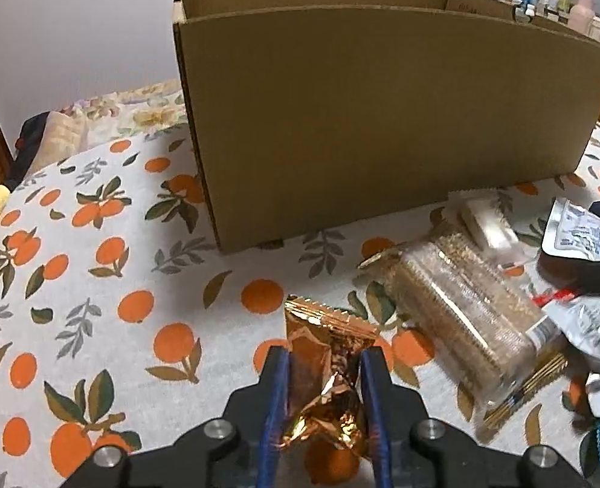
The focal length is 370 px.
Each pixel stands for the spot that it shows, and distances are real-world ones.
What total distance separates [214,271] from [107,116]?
3.395 feet

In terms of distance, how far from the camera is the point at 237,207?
0.583 feet

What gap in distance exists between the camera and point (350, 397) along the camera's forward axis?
4.17 inches

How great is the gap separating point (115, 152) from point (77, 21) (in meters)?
1.788

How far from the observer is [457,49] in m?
0.147

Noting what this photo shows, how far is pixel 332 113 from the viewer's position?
157 mm

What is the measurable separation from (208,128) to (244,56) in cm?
3.3

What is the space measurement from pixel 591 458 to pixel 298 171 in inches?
7.54

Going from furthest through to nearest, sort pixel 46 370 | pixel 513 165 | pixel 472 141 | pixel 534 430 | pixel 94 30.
pixel 94 30 → pixel 513 165 → pixel 472 141 → pixel 46 370 → pixel 534 430

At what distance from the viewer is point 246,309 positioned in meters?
0.171

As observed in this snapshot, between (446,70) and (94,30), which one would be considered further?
(94,30)

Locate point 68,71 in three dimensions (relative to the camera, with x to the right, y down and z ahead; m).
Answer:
(-1.229, -0.913, 1.519)

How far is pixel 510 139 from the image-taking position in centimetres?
20.3

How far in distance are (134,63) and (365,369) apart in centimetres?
205.3

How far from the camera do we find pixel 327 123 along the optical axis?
0.522ft

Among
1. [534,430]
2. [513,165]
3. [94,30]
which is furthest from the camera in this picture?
[94,30]

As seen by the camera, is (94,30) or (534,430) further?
(94,30)

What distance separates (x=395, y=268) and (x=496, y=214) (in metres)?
0.080

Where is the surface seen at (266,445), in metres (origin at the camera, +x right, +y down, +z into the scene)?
(-0.008, 0.045, 0.075)

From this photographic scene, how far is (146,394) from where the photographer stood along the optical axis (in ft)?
0.458

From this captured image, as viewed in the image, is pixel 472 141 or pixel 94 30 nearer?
pixel 472 141

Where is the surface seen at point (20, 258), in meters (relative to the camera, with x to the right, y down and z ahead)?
(-0.192, 0.007, 0.201)

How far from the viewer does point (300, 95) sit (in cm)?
14.6
